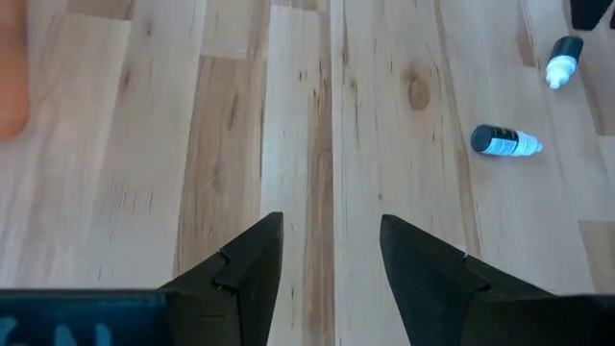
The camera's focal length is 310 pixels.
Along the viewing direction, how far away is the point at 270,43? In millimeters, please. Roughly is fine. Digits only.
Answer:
220
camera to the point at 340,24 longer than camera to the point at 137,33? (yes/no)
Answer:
Yes.
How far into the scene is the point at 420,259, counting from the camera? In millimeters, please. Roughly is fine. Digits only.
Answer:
79
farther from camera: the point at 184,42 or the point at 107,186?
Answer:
point at 184,42
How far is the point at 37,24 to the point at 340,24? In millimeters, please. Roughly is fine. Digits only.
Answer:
199
